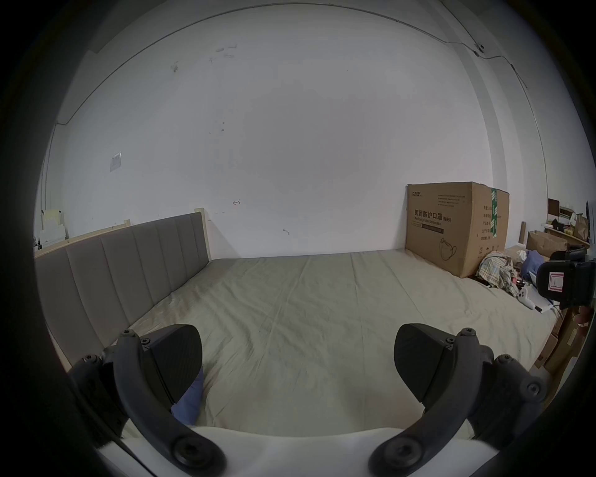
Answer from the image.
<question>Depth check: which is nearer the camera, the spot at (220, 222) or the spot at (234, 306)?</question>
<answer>The spot at (234, 306) is closest.</answer>
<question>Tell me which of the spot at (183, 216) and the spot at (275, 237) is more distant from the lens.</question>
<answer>I think the spot at (275, 237).</answer>
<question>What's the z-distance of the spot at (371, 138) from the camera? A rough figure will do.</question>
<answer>I'd estimate 106 cm.</answer>
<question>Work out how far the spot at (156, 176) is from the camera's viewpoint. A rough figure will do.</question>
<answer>Roughly 109 cm.</answer>
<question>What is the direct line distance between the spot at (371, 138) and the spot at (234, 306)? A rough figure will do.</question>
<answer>131 cm or so.</answer>
